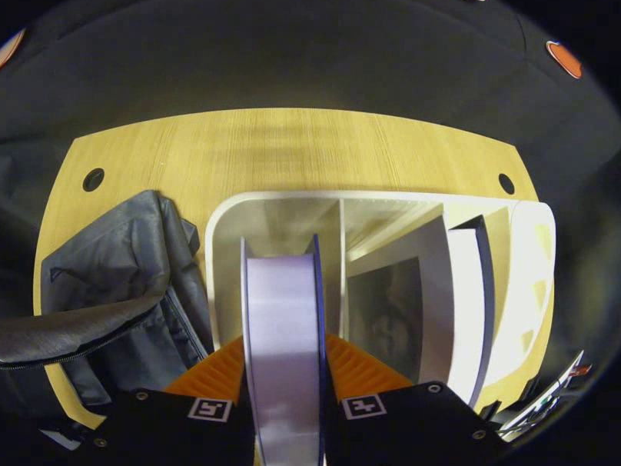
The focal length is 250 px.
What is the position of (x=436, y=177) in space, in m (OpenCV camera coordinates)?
(0.244, -0.119, 0.419)

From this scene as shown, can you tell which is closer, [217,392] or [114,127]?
[217,392]

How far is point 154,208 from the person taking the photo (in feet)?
0.942

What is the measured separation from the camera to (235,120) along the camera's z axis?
0.413 metres

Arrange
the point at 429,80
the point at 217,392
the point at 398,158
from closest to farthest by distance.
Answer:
the point at 217,392 → the point at 429,80 → the point at 398,158

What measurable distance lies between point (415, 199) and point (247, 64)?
34.8cm

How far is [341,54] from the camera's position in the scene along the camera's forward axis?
0.276 meters

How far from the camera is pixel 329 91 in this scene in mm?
384

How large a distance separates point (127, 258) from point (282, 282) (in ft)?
0.852

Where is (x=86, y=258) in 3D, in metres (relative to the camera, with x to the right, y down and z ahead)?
(-0.340, 0.045, 0.259)

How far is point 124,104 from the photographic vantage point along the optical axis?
11.61 inches

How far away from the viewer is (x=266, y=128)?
414 mm

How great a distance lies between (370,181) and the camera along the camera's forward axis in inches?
15.69

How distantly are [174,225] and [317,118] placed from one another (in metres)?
0.344

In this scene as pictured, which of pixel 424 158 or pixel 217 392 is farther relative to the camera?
pixel 424 158

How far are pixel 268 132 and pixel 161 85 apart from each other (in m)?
0.226

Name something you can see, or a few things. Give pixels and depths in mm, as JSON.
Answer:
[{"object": "table", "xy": [277, 144], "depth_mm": 403}, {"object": "bag", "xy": [123, 260], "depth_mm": 254}, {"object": "blue-covered book", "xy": [283, 314], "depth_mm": 113}]

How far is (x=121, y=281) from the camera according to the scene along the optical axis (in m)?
0.254
